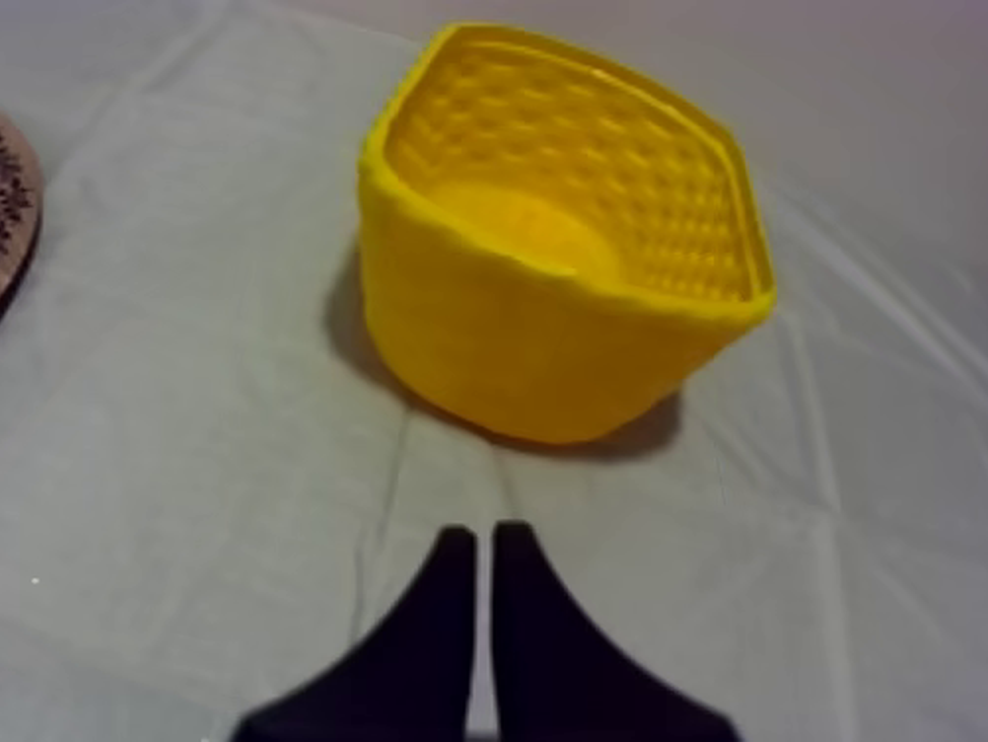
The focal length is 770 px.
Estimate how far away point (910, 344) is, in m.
0.533
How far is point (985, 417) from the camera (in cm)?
50.8
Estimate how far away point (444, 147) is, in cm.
43.0
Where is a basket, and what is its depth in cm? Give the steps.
Pixel: (509, 312)
Opposite edges: (364, 153), (734, 338)
Apparent span = √((734 − 364)² + (338 − 153)²) = 414 px
Real span ≈ 15.7 cm
Distance = focal length × real span / apparent span = 770 × 15.7 / 414 = 29.2 cm
